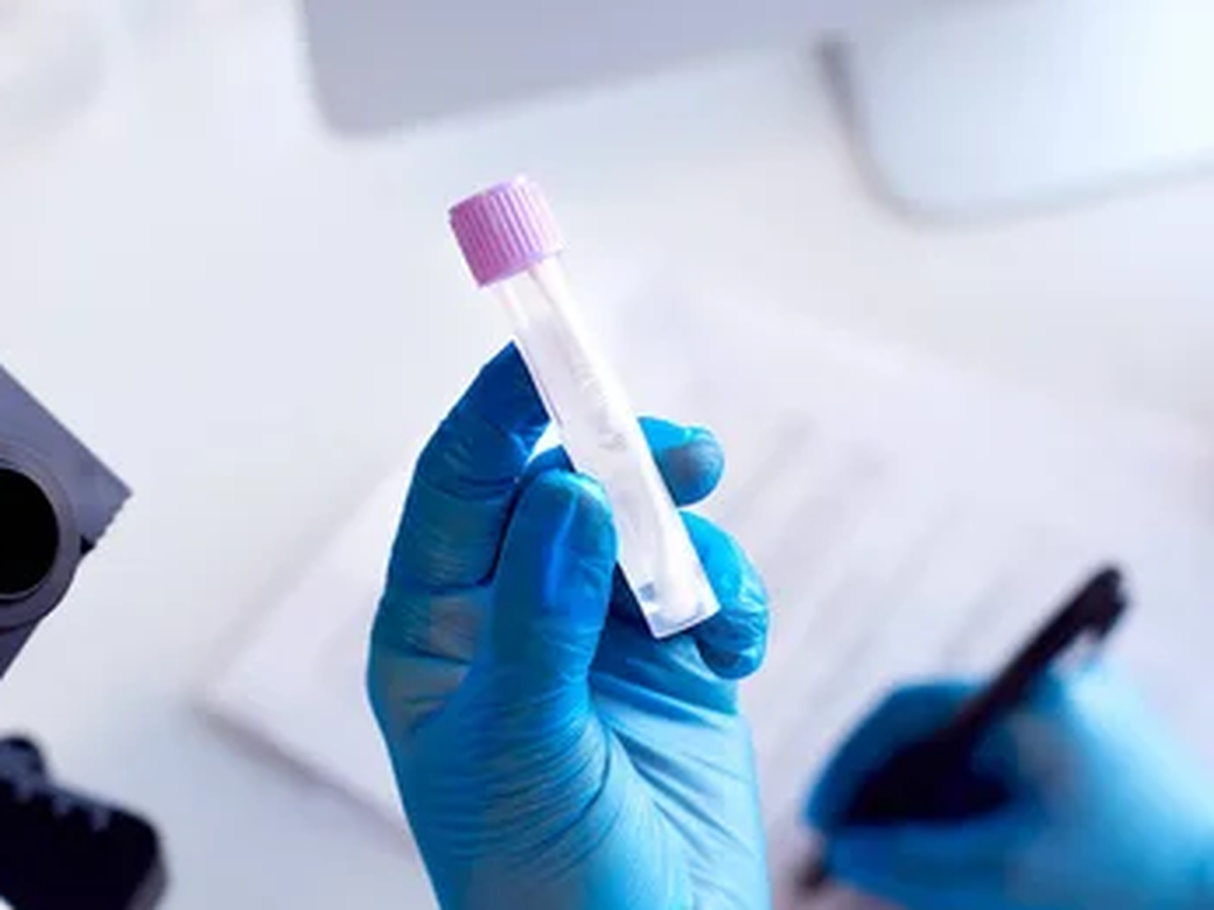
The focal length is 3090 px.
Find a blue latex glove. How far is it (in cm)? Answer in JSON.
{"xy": [582, 817], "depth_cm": 68.3}
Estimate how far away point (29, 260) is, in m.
1.001
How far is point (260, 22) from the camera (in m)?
1.071
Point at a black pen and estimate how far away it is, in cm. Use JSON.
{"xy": [970, 722], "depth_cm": 81.4}
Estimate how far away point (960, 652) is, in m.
0.869
